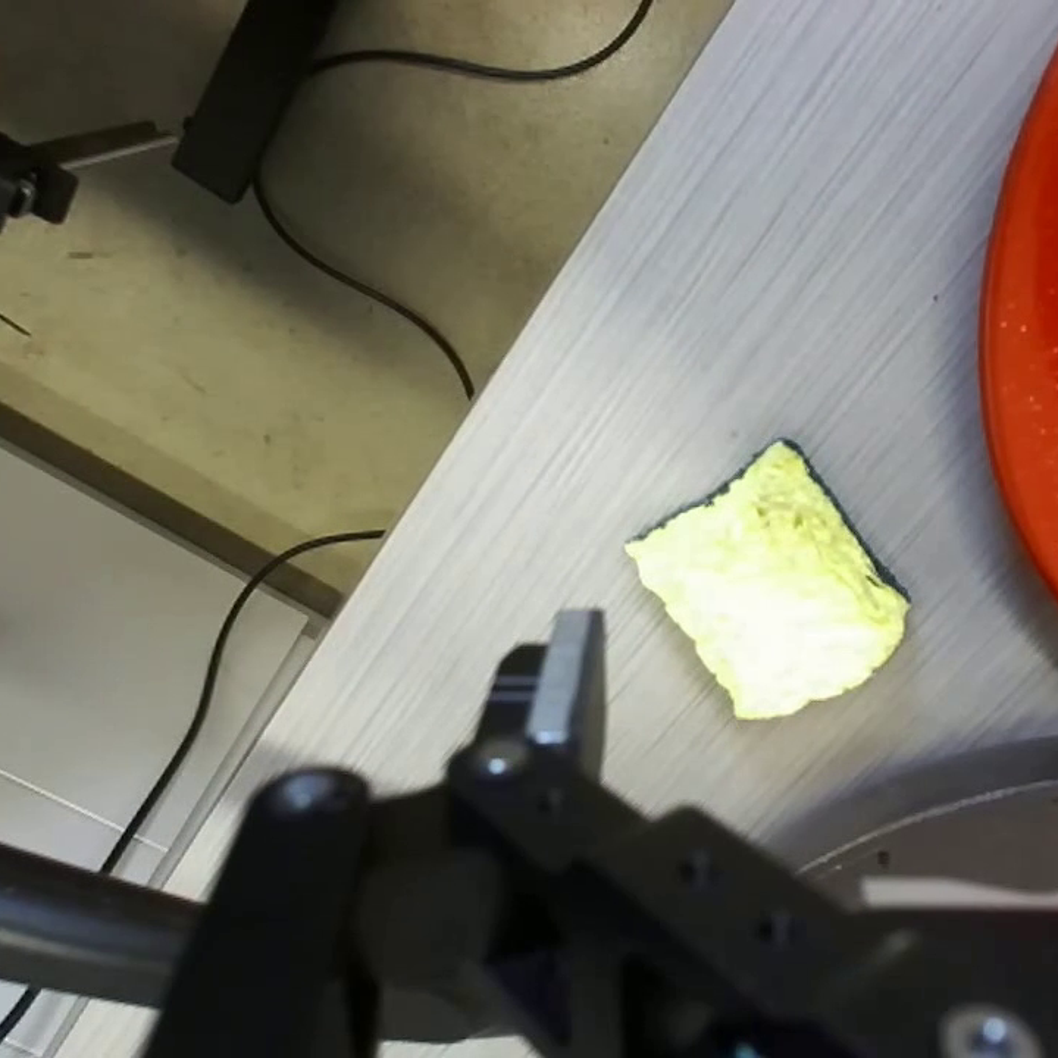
- Which half of a mirrored copy of this photo contains the yellow-green sponge, left or right?
- left
- Suppose someone pokes the yellow-green sponge so it slides left in the picture; does it go toward the centre or away from the centre of the frame?
- toward the centre
